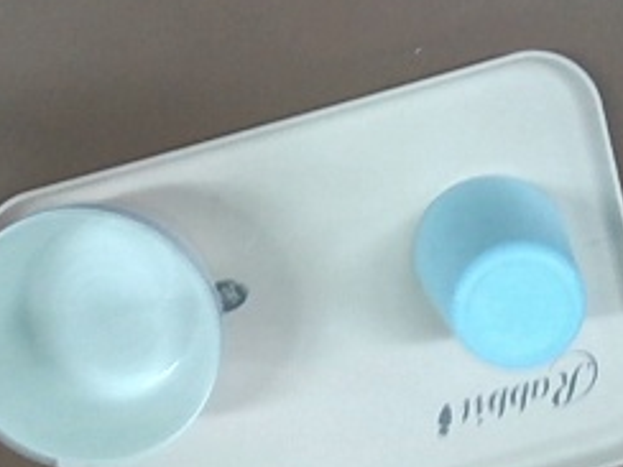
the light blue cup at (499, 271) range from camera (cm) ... 39.5
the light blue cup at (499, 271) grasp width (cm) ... 6.1
